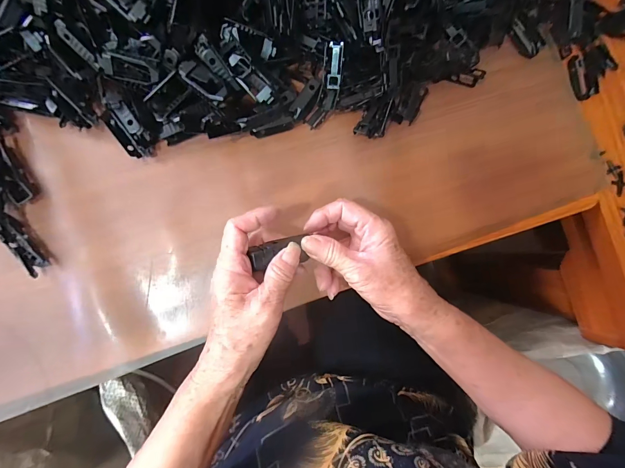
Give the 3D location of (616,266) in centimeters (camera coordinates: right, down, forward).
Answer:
(34.8, 3.7, 36.7)

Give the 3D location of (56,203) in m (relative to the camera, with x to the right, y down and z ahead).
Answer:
(-0.258, -0.030, 0.322)

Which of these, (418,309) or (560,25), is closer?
(418,309)

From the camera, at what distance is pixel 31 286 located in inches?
12.21

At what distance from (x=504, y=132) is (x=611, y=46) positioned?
0.157 m

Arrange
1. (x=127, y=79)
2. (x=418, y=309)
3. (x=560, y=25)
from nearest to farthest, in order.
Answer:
(x=418, y=309), (x=127, y=79), (x=560, y=25)

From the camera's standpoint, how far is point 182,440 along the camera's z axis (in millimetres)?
238

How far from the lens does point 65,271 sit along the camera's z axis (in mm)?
315

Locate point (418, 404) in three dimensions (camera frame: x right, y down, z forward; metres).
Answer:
(0.124, 0.200, 0.375)

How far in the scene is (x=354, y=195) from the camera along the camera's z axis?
33.7cm

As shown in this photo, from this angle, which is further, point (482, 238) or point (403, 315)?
point (482, 238)

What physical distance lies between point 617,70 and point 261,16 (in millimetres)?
397

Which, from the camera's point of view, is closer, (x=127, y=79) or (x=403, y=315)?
(x=403, y=315)

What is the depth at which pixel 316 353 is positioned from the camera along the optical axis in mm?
507

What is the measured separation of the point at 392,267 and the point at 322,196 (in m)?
0.116

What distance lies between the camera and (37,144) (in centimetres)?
32.6

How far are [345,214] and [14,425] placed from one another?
2.029 ft

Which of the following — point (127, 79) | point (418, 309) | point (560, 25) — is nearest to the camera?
point (418, 309)

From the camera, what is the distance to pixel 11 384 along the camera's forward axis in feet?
1.015

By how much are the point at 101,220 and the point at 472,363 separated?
0.370 m

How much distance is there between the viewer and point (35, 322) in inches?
12.32

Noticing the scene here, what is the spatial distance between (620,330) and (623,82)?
0.965ft

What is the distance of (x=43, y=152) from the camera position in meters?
0.325
